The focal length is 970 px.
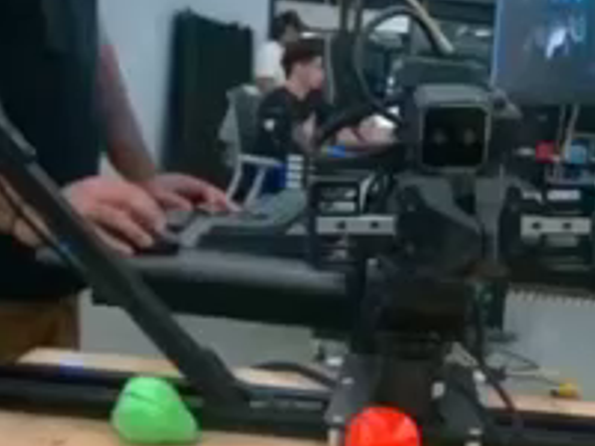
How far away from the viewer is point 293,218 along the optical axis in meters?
1.277

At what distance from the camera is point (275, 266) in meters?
1.138

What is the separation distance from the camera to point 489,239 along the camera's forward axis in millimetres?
558

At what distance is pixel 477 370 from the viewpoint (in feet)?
2.697

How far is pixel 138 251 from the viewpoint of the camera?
3.758 feet

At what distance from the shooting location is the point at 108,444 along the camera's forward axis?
2.380 ft

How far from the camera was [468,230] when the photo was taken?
547 millimetres

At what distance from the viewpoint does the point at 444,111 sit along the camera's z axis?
0.611 metres

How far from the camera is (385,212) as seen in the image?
605 millimetres
